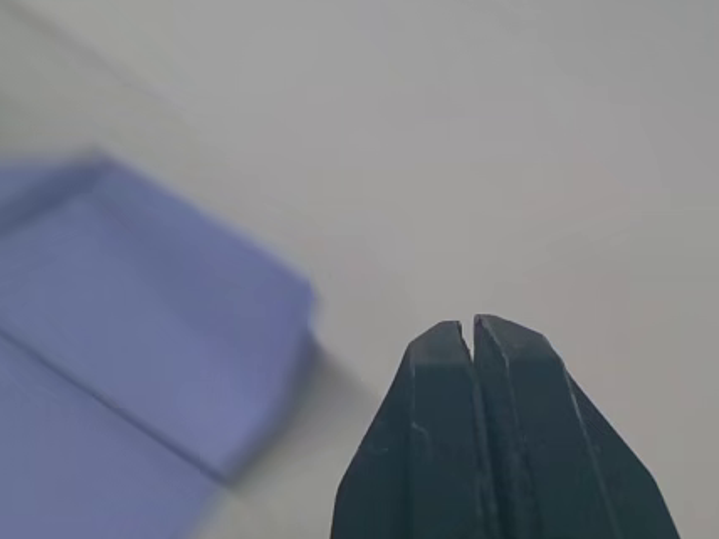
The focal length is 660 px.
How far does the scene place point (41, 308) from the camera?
5.08 inches

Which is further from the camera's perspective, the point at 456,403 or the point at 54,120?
the point at 54,120

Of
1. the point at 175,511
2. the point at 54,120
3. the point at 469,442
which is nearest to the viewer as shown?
the point at 469,442

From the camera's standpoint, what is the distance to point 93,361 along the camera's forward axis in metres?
0.12

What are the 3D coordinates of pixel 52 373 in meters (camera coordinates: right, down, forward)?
(-0.054, 0.018, 0.119)

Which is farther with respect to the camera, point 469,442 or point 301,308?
point 301,308

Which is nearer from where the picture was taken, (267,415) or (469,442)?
(469,442)

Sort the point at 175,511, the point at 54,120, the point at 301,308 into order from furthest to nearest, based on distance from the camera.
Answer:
the point at 54,120 → the point at 301,308 → the point at 175,511

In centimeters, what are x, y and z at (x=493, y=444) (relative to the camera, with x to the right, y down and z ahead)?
(1.4, 1.8, 6.7)

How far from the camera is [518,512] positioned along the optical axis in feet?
0.20

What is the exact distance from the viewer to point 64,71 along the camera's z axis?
0.623ft

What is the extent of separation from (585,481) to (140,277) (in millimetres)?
102

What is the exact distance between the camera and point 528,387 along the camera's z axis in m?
0.07

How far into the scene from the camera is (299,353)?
12.8 centimetres

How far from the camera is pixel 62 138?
0.552 feet

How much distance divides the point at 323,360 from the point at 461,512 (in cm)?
6.9

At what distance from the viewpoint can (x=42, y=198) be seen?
0.496 ft

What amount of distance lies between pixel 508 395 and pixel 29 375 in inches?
3.48

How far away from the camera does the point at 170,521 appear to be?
0.10 m

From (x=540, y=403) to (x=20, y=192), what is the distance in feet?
0.43

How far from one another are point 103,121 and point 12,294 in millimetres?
62

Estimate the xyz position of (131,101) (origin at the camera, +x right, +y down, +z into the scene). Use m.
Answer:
(-0.061, -0.046, 0.183)

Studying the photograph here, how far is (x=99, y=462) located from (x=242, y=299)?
0.04m
